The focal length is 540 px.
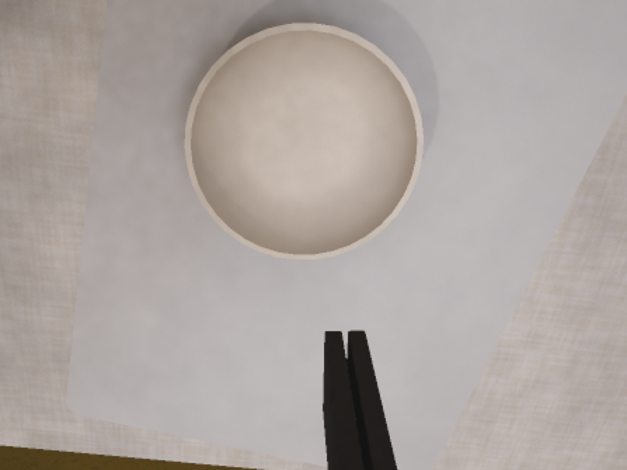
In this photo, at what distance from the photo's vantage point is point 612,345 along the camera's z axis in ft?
1.139

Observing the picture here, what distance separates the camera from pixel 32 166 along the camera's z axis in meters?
0.294

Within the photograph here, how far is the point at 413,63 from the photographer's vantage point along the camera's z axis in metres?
0.277

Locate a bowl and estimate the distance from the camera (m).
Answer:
(303, 141), 0.287 m

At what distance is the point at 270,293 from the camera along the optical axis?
32.7 centimetres

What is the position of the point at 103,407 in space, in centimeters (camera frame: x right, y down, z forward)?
(-14.4, 11.8, 35.9)

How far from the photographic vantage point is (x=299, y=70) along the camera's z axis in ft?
0.890

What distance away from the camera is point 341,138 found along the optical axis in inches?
11.30

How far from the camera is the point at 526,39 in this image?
0.274 m

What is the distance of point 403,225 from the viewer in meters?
0.311

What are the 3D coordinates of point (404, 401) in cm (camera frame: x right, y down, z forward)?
(6.1, 11.2, 36.1)
